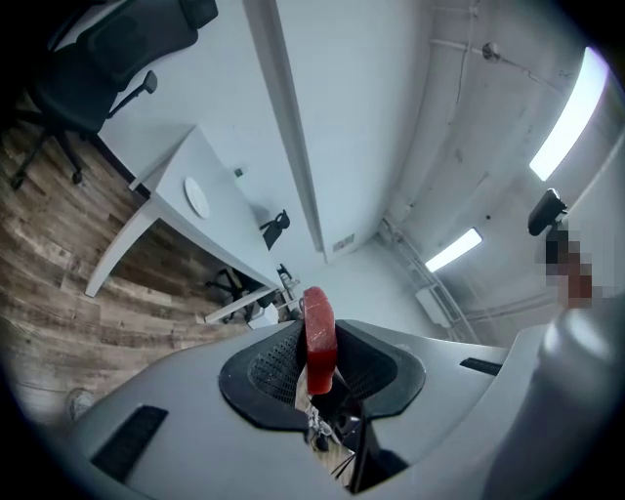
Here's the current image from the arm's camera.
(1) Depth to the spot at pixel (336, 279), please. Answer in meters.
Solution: about 3.479 meters
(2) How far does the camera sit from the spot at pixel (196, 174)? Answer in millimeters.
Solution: about 497 millimeters
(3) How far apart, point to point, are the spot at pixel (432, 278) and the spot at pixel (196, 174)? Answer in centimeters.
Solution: about 358.1 centimeters
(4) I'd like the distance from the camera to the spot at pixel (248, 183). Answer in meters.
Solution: about 1.291 meters
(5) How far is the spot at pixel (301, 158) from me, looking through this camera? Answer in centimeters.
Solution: about 135.4 centimeters
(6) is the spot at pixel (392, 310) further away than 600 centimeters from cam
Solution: no
